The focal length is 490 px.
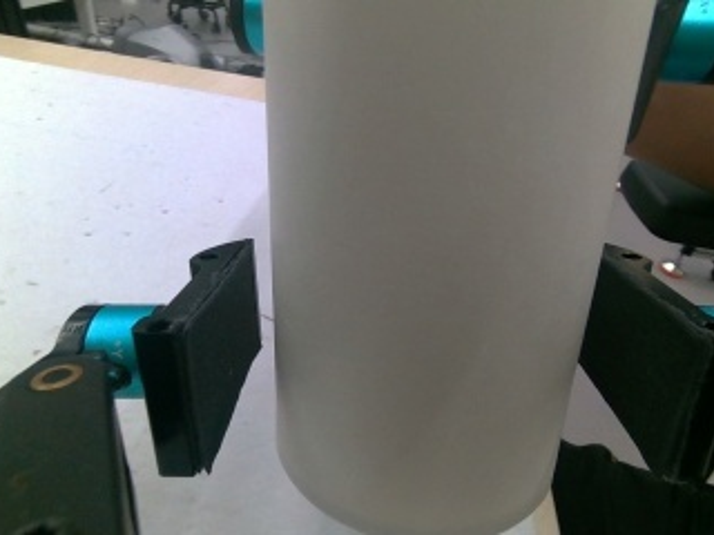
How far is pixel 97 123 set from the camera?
36.3 cm

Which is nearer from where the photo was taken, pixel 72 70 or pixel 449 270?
pixel 449 270

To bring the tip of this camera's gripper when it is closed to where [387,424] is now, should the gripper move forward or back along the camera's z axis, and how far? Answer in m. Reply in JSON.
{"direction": "back", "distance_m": 0.038}

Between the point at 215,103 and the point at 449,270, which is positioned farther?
the point at 215,103

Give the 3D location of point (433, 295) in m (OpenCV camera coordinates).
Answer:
(0.011, 0.004, 0.067)

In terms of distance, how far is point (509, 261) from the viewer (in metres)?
0.07

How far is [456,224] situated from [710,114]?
0.26m

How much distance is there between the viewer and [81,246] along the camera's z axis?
0.828 ft

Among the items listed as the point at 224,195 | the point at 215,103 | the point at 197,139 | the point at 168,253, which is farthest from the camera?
the point at 215,103

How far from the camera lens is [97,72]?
18.36 inches

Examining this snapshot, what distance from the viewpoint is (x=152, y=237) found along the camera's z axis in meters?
0.27

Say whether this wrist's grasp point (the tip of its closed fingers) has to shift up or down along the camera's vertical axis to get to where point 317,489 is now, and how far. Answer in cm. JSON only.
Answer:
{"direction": "down", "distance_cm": 3.2}

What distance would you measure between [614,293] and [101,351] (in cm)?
9.0

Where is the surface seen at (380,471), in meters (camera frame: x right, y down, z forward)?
(0.004, 0.033, 0.079)

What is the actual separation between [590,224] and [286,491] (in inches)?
5.51

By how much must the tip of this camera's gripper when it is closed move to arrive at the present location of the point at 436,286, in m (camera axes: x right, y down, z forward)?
(-0.002, -0.005, -0.047)

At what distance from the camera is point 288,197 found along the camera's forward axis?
74 mm

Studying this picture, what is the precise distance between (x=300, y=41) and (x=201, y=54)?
1971mm

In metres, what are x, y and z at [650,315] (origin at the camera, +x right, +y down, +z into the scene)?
(0.050, 0.008, 0.081)

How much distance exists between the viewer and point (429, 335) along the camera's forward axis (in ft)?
0.23

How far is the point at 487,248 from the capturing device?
0.06 m

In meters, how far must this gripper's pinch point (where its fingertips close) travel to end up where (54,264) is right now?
0.20

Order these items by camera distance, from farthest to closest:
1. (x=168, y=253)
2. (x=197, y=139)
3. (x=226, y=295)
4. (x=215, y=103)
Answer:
(x=215, y=103)
(x=197, y=139)
(x=168, y=253)
(x=226, y=295)

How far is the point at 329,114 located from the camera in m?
0.06

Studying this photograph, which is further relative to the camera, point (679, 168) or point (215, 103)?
point (215, 103)
